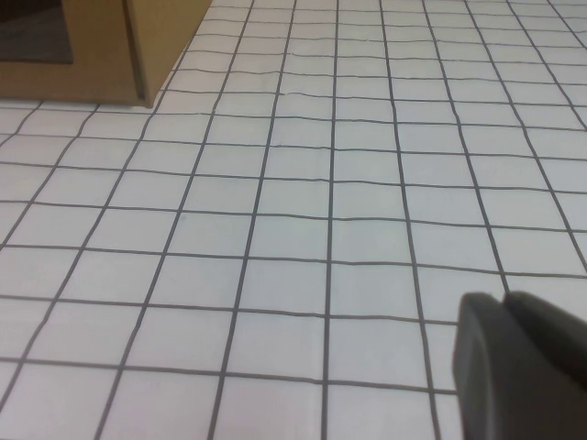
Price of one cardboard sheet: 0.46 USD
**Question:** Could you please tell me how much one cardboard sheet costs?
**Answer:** 0.46 USD

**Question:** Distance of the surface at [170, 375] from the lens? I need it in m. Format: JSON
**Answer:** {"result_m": 0.257}

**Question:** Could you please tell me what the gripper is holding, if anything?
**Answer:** The gripper doesn't appear to be holding anything.

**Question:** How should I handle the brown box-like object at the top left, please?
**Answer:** Grip it gently by its sides.

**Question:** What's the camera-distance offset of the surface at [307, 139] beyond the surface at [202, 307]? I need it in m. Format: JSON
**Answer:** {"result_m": 0.121}

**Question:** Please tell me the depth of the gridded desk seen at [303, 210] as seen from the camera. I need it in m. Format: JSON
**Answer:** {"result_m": 0.346}

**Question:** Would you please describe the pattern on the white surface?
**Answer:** It has a grid of thin dark lines.

